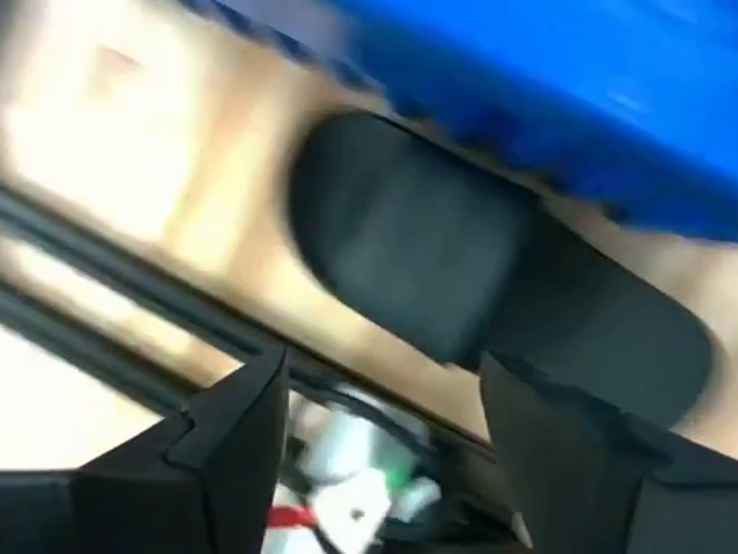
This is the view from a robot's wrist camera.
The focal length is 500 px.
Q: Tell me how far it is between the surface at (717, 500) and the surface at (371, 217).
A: 20 cm
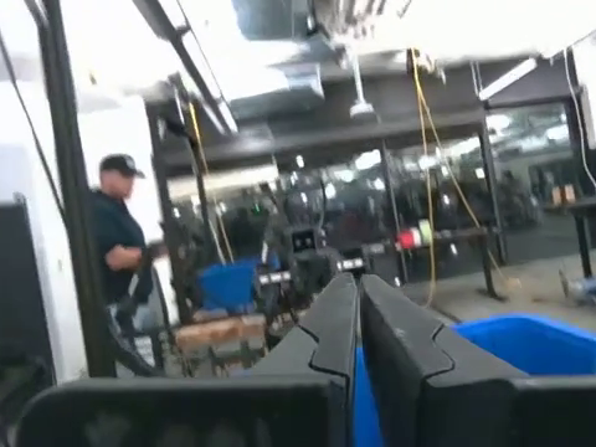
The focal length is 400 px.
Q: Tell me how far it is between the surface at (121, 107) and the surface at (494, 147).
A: 427 cm
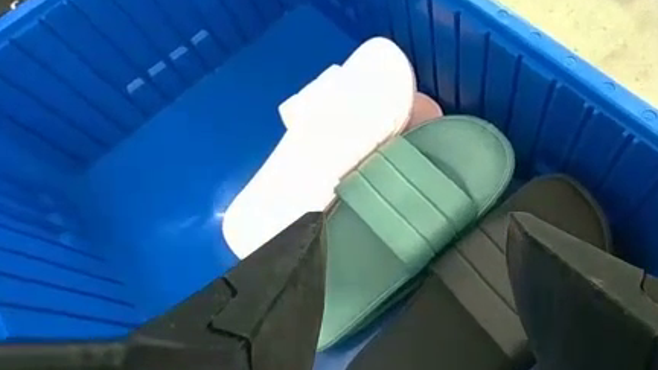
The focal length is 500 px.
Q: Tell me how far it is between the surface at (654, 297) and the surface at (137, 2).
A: 57 cm
